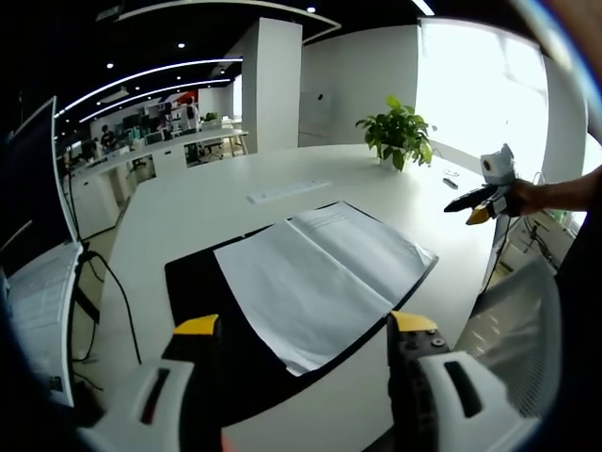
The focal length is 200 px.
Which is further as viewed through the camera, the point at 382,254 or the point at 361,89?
the point at 361,89

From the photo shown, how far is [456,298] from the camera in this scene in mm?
269

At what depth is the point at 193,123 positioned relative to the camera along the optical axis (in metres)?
3.447

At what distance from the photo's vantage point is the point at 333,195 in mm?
606

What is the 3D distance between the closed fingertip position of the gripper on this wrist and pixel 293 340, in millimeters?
145

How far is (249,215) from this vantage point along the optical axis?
19.39 inches

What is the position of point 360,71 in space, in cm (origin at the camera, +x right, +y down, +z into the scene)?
(84.6, -230.9, 221.5)

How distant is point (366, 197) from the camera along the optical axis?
60.2 centimetres

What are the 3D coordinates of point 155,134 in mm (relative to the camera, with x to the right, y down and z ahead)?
(-2978, -1831, 2831)

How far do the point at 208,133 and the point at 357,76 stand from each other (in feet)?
7.856

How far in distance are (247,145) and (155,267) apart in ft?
9.747

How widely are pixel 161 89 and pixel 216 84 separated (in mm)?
2051

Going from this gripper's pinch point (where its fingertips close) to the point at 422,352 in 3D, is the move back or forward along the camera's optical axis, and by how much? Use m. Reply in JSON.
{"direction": "back", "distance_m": 0.056}

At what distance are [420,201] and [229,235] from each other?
61.8cm

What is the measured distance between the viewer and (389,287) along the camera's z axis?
295mm

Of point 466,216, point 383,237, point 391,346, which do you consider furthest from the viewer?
point 466,216

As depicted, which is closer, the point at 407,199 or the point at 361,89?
the point at 407,199

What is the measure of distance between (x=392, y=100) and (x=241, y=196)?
0.842 m

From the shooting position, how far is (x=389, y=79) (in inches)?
77.10

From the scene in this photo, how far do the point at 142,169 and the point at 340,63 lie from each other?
197.04 inches

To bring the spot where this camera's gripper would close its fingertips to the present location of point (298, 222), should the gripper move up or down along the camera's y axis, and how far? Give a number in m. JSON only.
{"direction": "up", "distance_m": 0.065}

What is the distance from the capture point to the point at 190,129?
346.1cm

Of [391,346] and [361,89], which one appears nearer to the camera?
[391,346]

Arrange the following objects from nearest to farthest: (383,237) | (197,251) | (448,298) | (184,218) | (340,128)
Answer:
(448,298)
(197,251)
(383,237)
(184,218)
(340,128)

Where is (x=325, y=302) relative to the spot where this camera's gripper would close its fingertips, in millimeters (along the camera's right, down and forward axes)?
(29, 56, 163)

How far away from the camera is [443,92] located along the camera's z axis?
1515 mm

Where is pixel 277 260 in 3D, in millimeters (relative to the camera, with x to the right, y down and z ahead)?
(-49, 63, 354)
